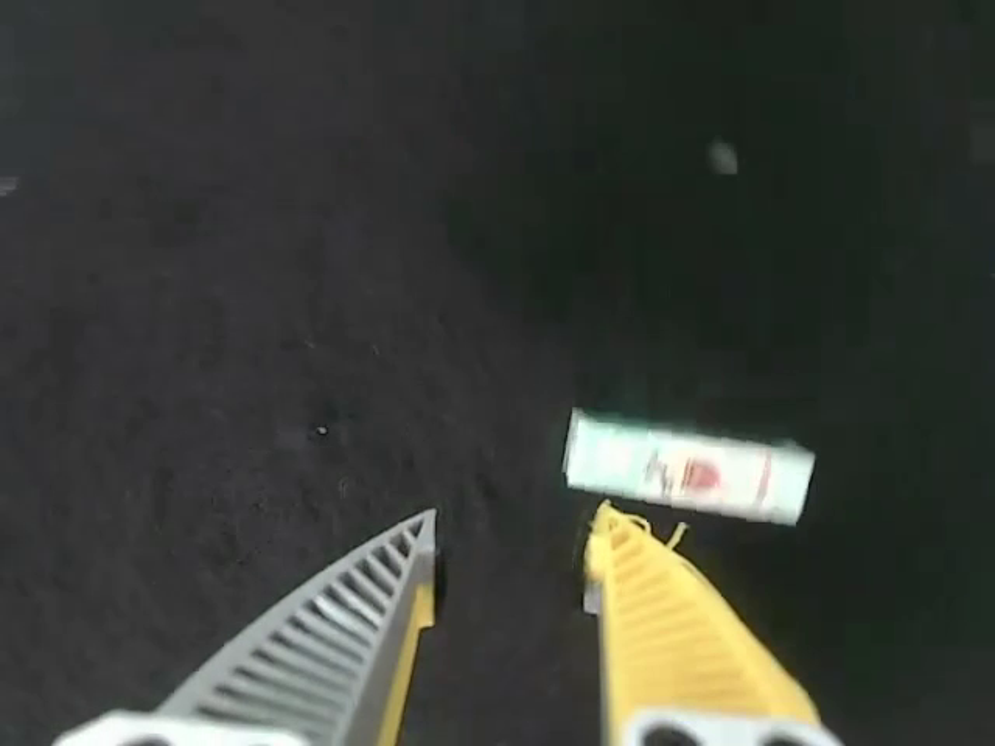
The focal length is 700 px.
- the eraser breadth: 21 millimetres
- object length the eraser: 69 millimetres
- the eraser camera distance: 200 millimetres
